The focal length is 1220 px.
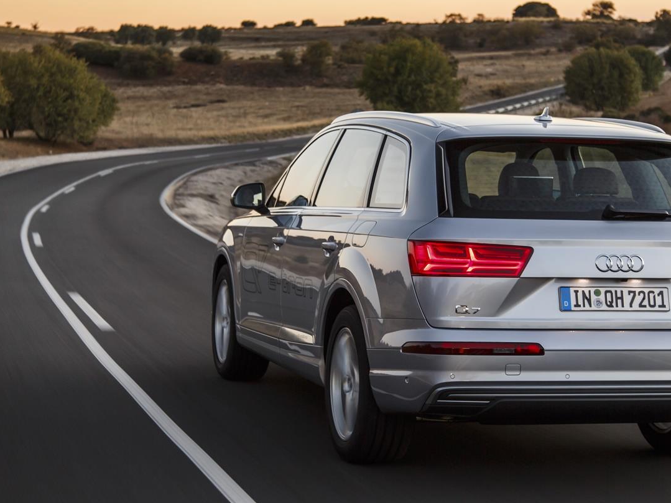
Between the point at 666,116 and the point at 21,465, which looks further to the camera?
the point at 666,116

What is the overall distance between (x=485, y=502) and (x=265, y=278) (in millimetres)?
2652

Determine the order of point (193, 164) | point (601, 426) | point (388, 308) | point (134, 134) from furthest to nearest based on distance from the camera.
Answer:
1. point (134, 134)
2. point (193, 164)
3. point (601, 426)
4. point (388, 308)

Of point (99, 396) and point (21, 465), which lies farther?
point (99, 396)

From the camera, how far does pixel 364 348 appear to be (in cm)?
605

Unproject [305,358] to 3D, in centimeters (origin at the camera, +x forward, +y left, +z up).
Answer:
(706, 18, -62)

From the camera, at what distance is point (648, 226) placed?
5715 millimetres

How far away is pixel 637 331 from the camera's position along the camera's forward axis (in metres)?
5.60

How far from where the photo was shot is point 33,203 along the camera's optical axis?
92.8 feet

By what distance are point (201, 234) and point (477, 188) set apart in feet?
53.4

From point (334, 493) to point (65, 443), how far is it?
1.81 m

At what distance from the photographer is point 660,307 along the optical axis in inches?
223

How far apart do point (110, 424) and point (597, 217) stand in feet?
10.6

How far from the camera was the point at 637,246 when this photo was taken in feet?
18.5

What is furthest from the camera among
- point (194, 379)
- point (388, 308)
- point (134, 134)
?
point (134, 134)

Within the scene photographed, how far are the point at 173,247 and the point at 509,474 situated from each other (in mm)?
13675

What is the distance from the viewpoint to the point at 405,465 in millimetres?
6379

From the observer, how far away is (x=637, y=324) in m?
5.61

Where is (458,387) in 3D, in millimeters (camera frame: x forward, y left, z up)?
(5522, -554, -616)

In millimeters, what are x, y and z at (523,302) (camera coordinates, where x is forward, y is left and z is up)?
(5538, -852, -231)

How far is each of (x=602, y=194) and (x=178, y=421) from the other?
2944mm

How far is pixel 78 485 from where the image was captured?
5.85 metres

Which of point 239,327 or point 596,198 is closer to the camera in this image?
point 596,198
